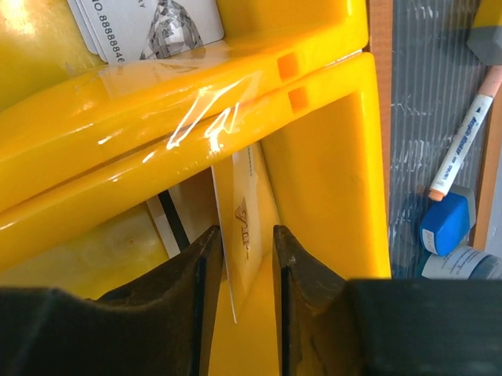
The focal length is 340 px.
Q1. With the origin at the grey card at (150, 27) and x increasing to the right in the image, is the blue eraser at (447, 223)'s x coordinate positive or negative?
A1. positive

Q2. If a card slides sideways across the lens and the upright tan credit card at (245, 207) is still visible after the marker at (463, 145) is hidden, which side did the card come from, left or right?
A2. right

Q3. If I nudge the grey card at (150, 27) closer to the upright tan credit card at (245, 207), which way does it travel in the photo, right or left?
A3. right

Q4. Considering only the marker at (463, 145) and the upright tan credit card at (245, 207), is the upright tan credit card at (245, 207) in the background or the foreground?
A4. the foreground

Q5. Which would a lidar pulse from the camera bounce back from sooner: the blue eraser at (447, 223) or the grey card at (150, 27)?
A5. the grey card

